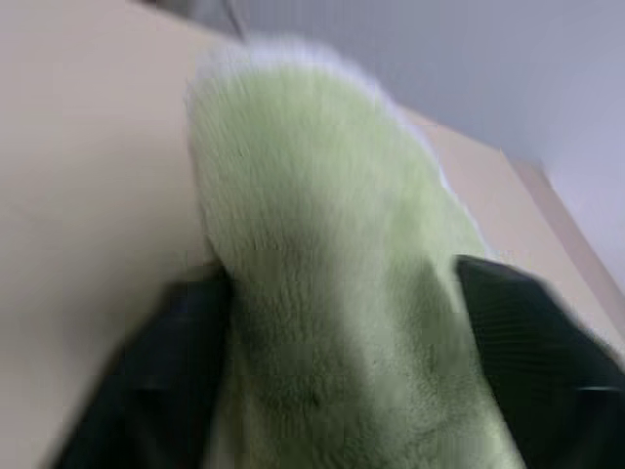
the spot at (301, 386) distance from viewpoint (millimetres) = 82
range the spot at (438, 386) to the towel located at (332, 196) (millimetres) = 53
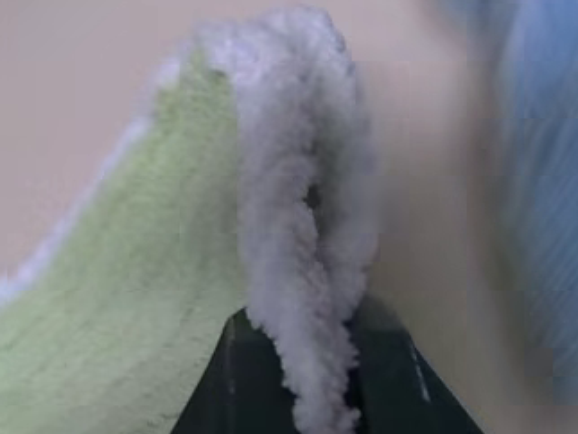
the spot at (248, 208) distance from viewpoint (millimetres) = 82
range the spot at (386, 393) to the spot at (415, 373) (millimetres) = 5
